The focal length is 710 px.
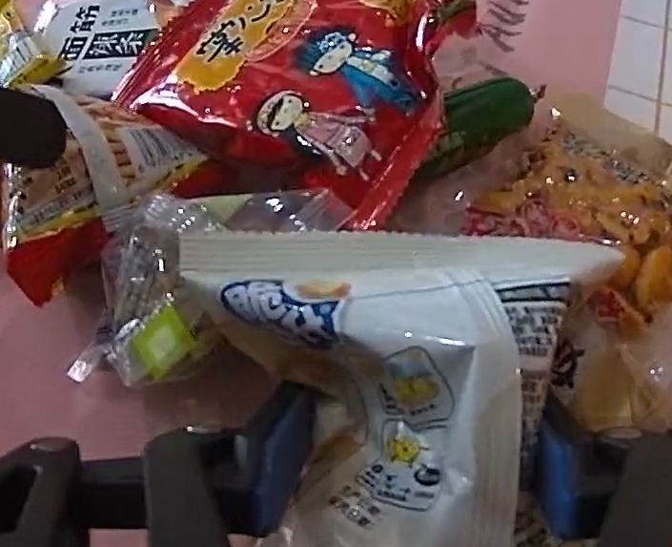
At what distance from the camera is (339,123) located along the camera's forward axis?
18.6cm

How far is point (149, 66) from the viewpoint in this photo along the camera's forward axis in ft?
0.77

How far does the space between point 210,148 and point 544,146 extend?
0.11 metres

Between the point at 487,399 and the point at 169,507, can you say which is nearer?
the point at 169,507

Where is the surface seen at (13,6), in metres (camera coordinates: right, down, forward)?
(-0.147, -0.116, 0.282)

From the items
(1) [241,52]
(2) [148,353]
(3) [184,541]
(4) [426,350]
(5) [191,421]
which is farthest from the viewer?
(1) [241,52]

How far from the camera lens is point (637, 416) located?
16.7 cm

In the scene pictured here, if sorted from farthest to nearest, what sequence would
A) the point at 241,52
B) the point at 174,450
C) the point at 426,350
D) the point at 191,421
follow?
the point at 241,52 > the point at 191,421 > the point at 426,350 > the point at 174,450

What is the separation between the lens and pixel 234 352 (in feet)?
0.66

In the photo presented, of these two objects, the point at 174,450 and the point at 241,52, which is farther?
the point at 241,52

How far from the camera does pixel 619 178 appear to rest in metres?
0.20

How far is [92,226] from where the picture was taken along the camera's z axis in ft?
0.61

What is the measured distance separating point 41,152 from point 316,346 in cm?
8.8

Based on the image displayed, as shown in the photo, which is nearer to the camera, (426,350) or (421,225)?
(426,350)

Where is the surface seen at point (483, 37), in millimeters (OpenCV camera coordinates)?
(57, -92, 266)

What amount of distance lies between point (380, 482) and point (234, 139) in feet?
0.38

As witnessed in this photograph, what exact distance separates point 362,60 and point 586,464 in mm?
132

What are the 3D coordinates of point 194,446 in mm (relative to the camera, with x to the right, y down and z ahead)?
(-20, 24, 97)

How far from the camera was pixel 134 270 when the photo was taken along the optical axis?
16.6 centimetres

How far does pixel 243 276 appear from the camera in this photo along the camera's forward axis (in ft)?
0.43

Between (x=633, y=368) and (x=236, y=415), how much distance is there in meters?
0.11

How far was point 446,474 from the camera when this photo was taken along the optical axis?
4.58 inches

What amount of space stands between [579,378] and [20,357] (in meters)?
0.16
